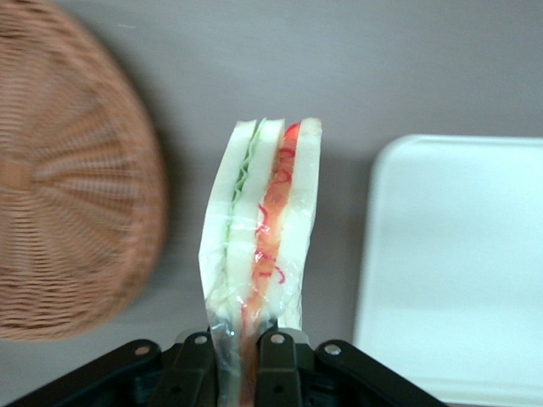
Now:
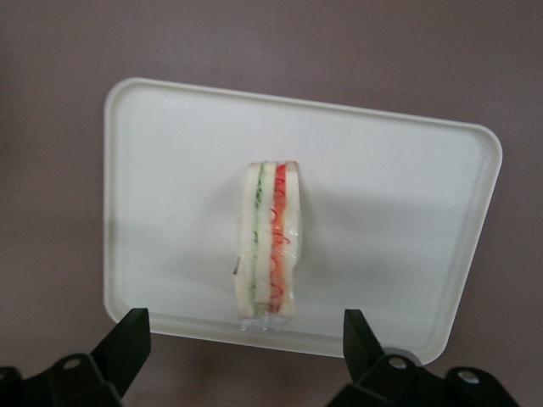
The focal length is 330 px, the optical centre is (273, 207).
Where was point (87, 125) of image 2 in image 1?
[341, 188]
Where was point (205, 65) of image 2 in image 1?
[489, 109]
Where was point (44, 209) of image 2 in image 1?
hidden
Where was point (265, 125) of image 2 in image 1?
out of view
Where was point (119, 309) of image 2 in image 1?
hidden
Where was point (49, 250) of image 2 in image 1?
hidden
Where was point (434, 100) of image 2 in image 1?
out of view
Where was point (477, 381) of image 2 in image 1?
on the gripper
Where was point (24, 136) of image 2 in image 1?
hidden
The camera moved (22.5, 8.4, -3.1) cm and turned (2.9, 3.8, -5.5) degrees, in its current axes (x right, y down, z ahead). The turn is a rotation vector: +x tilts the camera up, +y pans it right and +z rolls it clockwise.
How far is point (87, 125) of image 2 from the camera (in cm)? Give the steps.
In image 1: (341, 188)
Lens distortion: small
With the camera's turn undone = (341, 188) rotated by (-2.9, -3.8, 5.5) degrees = (319, 210)
Parallax in x = 319 - 87 = 232 px
Pixels from centre = 319 - 273 = 46 px
Depth = (focal length * move right - pixels from centre * move ahead) / parallax = (330 * 22.5 - 46 * (-3.1)) / 232 = (7425 - (-142.6)) / 232 = 7567.6 / 232 = 32.6 cm
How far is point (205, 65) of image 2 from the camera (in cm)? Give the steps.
In image 1: (489, 109)
Lens distortion: small
With the camera's turn undone = (489, 109) rotated by (-2.9, -3.8, 5.5) degrees = (464, 149)
Parallax in x = 464 - 205 = 259 px
Pixels from centre = 464 - 273 = 191 px
Depth = (focal length * move right - pixels from centre * move ahead) / parallax = (330 * 22.5 - 191 * (-3.1)) / 259 = (7425 - (-592.1)) / 259 = 8017.1 / 259 = 31.0 cm
